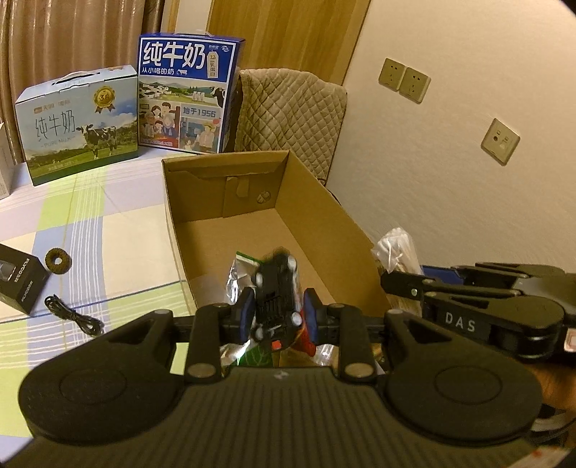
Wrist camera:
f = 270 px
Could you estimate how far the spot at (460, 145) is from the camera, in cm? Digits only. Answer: 56
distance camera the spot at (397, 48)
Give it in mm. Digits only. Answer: 616
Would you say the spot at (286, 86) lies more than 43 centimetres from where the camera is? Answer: Yes
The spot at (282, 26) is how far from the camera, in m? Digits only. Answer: 0.58
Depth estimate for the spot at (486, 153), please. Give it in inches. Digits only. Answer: 20
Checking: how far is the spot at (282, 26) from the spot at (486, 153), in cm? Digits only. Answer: 63
